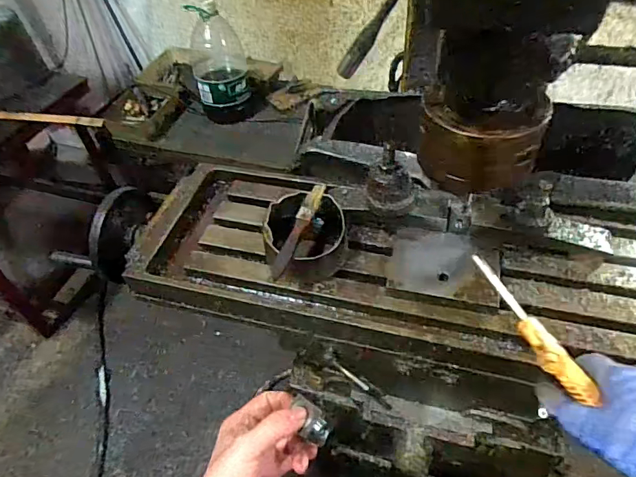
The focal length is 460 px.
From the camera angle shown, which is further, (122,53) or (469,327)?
(122,53)

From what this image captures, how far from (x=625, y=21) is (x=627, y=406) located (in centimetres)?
142.4

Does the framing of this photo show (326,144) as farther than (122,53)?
No

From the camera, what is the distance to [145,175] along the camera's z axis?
1.811m

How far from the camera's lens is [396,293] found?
553mm

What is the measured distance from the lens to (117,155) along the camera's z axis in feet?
5.647

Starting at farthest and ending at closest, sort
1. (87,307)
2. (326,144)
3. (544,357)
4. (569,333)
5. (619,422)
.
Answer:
(87,307)
(326,144)
(569,333)
(544,357)
(619,422)

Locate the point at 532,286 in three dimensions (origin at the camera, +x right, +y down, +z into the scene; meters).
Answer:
(0.260, 0.058, 0.558)

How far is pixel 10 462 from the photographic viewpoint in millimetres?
1308

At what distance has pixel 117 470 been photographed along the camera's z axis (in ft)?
4.260

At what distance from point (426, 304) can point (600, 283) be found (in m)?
0.212

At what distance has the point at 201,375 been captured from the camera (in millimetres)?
1524

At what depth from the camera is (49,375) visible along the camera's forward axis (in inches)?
60.85

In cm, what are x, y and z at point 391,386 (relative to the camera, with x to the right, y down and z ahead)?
(10.2, 20.6, 64.1)

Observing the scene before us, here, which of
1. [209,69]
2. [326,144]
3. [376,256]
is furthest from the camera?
[209,69]

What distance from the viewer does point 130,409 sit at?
1.414 m

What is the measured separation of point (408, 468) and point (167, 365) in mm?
1112

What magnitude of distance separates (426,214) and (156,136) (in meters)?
1.295

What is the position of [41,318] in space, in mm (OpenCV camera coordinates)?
(-969, 280, 1614)

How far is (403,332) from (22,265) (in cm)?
238.7

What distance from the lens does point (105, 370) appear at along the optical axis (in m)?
1.489

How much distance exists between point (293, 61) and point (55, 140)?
1.340 meters

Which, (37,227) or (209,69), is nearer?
(209,69)
